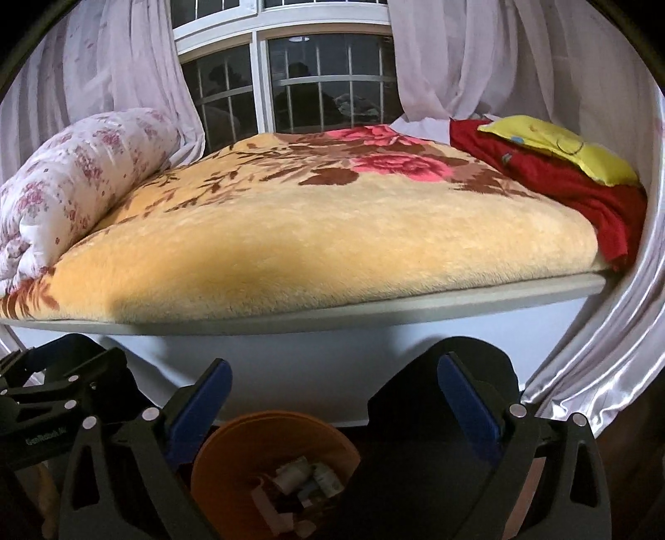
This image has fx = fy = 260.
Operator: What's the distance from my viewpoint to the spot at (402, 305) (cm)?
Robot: 22.1 cm
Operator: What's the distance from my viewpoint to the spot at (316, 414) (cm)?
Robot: 43.3 cm
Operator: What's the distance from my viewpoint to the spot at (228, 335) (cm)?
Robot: 26.3 cm
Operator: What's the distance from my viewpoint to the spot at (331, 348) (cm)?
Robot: 28.6 cm
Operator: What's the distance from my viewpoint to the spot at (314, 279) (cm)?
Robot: 19.4 cm
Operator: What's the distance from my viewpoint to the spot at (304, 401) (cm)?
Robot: 39.0 cm
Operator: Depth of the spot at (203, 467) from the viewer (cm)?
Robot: 26.7 cm
